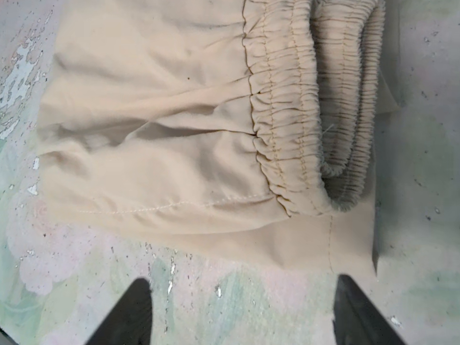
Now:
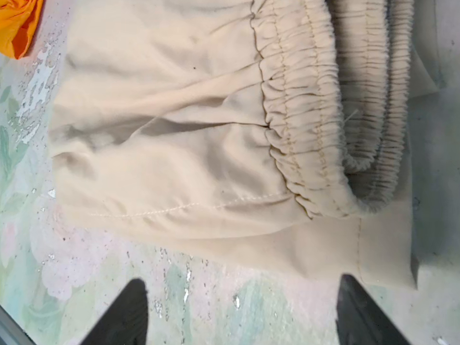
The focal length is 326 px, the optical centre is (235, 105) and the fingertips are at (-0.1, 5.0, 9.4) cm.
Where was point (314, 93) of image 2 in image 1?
[297, 108]
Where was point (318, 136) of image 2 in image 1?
[300, 146]
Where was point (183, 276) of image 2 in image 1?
[167, 269]
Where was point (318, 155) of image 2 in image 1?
[300, 162]
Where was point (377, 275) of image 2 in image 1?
[344, 265]
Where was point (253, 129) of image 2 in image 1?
[241, 137]
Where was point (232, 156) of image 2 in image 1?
[222, 160]
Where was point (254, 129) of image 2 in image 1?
[242, 136]
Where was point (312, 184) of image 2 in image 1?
[293, 187]
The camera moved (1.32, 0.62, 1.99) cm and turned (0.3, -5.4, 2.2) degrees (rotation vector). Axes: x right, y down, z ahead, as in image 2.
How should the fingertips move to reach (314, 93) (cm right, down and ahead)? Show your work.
Match in image 1: (297, 108)
Lens distortion: small
With the camera's turn undone = (297, 108) rotated by (-0.3, 5.4, -2.2) degrees = (330, 107)
Parallax in x = 330 - 314 = 16 px
Pixels from centre = 330 - 235 = 95 px
Depth = (focal length · move right - pixels from centre · move ahead) / parallax = (326 · 1.32 - 95 · 1.99) / 16 = (430.32 - 189.05) / 16 = 241.27 / 16 = 15.1 cm
Right of the camera = (x - centre x) · depth / focal length = (314 - 235) · 15.1 / 326 = 3.7 cm
Down from the camera = (y - centre y) · depth / focal length = (93 - 105) · 15.1 / 326 = -0.6 cm
From the fingertips = (right, down, depth) - fingertips = (3.7, -0.6, 15.1) - (-0.1, 5.0, 9.4) = (3.8, -5.6, 5.7) cm
Would closing now pinch that exact spot? no
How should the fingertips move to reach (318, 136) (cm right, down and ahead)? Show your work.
Match in image 1: (300, 146)
Lens distortion: small
With the camera's turn undone = (300, 146) rotated by (-0.3, 5.4, -2.2) degrees = (334, 146)
Parallax in x = 334 - 318 = 16 px
Pixels from centre = 334 - 235 = 99 px
Depth = (focal length · move right - pixels from centre · move ahead) / parallax = (326 · 1.32 - 99 · 1.99) / 16 = (430.32 - 197.01) / 16 = 233.31 / 16 = 14.6 cm
Right of the camera = (x - centre x) · depth / focal length = (318 - 235) · 14.6 / 326 = 3.7 cm
Down from the camera = (y - centre y) · depth / focal length = (136 - 105) · 14.6 / 326 = 1.4 cm
From the fingertips = (right, down, depth) - fingertips = (3.7, 1.4, 14.6) - (-0.1, 5.0, 9.4) = (3.8, -3.6, 5.2) cm
Would closing now pinch that exact spot? no
